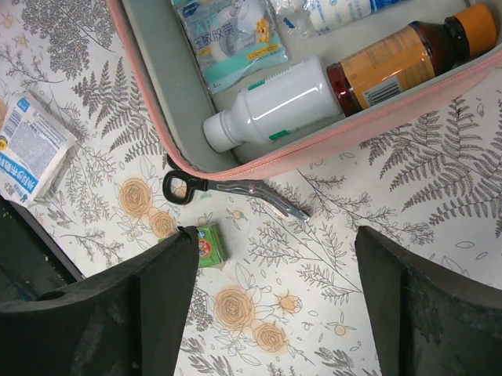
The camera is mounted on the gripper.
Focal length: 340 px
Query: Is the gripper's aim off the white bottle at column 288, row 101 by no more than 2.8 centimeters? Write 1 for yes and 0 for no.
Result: 1
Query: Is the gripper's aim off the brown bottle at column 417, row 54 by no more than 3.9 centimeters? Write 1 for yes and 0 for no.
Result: 0
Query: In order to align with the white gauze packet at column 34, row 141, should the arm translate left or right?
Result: left
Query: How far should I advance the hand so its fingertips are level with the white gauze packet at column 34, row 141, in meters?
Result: ~0.185 meters
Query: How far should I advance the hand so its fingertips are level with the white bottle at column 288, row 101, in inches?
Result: ~4.5 inches
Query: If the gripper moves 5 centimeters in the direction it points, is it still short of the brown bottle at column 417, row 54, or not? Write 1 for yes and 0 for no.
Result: 1
